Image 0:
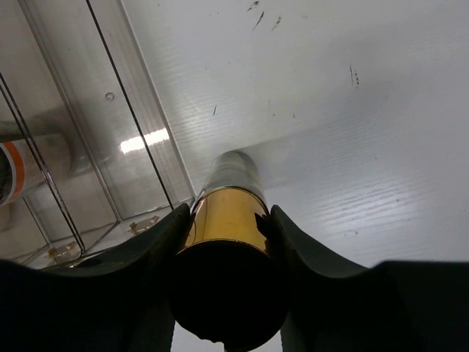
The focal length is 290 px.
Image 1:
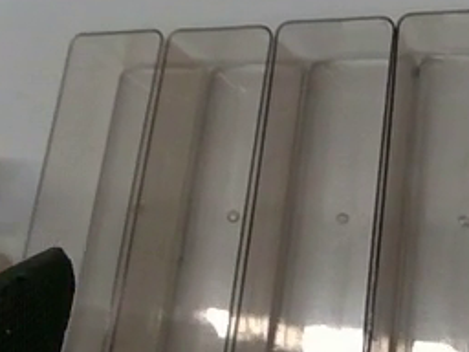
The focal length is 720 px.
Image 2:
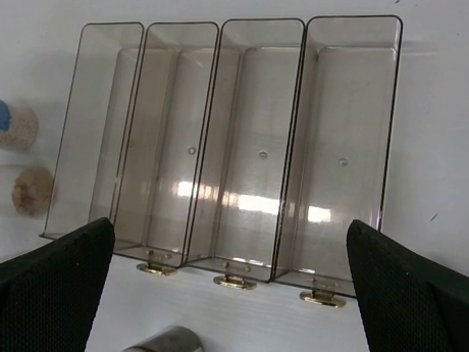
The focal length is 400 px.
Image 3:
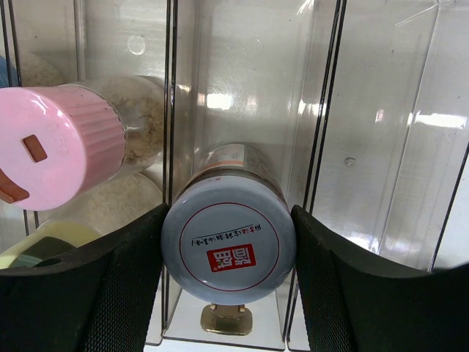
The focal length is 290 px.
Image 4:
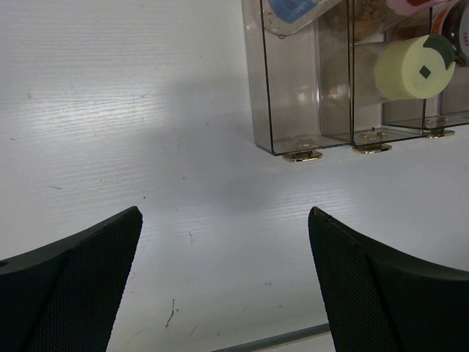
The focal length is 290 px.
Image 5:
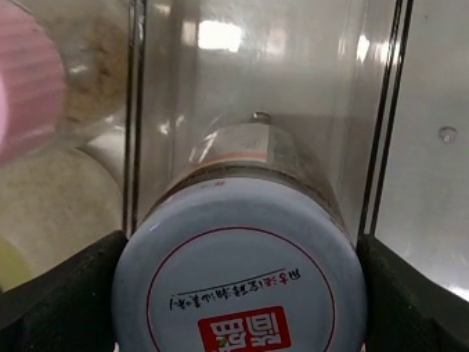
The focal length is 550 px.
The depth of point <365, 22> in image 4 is 28 centimeters.
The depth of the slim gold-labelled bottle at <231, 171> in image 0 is 19 centimeters.
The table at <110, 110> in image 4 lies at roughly 28 centimeters from the camera.
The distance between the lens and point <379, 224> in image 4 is 38 centimeters.
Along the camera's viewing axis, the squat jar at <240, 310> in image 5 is 12 centimeters out.
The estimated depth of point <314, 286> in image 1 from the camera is 47 centimeters.
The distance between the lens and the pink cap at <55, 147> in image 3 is 10 centimeters.
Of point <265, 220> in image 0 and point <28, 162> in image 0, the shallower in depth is point <265, 220> in image 0.
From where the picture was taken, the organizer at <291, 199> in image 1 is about 49 centimeters away.
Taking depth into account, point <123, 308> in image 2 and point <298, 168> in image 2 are 24 centimeters apart.
